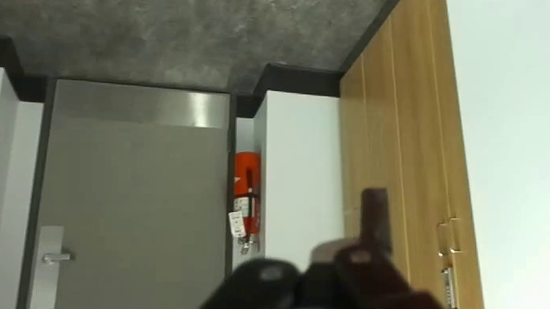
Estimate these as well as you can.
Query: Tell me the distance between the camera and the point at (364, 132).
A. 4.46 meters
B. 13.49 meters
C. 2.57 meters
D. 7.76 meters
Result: C. 2.57 meters
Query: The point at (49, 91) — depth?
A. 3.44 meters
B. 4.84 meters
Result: A. 3.44 meters
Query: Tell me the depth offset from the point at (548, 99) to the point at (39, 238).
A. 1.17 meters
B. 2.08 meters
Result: B. 2.08 meters
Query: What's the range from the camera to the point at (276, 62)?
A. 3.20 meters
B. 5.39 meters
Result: A. 3.20 meters
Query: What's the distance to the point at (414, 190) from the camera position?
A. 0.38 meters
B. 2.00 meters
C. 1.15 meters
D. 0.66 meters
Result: B. 2.00 meters
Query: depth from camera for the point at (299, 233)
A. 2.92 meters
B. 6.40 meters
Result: A. 2.92 meters
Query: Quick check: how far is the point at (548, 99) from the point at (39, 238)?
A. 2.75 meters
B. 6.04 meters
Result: A. 2.75 meters
